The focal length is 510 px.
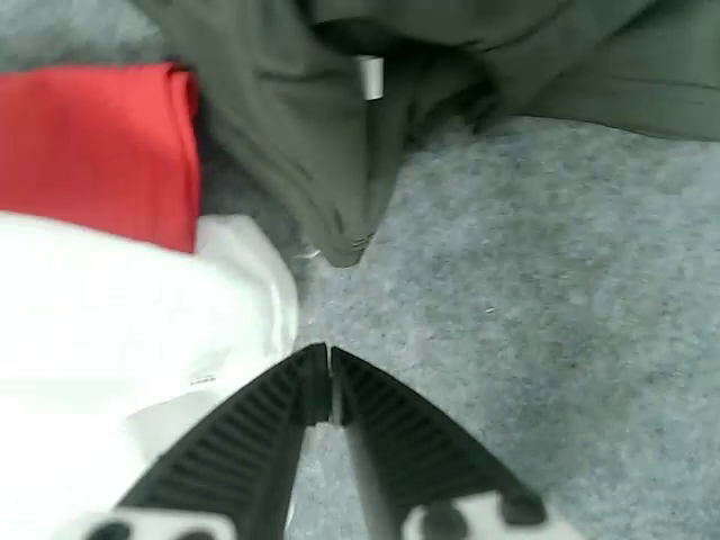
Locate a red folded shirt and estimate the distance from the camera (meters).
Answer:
(96, 147), 0.181 meters

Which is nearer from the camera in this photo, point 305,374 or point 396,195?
point 305,374

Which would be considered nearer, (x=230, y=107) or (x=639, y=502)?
(x=230, y=107)

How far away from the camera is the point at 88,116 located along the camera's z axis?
0.182 meters

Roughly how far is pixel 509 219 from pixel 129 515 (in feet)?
0.608

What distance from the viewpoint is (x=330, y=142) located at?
183 mm

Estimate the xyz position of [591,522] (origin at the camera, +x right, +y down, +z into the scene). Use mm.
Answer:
(118, 127, 258)

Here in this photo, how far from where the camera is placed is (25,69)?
20.7 centimetres

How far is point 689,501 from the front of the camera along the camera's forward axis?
0.255m

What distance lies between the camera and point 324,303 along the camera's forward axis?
0.231 meters

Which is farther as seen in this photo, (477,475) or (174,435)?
(174,435)

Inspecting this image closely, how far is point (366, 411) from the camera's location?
0.354ft

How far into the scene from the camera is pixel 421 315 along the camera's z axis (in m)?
0.232

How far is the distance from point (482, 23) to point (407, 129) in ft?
0.138

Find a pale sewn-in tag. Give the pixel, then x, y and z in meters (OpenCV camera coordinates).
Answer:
(370,77), at (0.004, -0.066, 0.173)

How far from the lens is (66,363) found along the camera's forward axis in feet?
0.483

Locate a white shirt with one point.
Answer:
(114,326)

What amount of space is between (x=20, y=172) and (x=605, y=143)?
0.723ft

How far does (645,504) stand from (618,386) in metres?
0.069

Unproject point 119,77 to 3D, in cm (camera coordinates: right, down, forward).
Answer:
(-8.8, -7.2, 18.8)
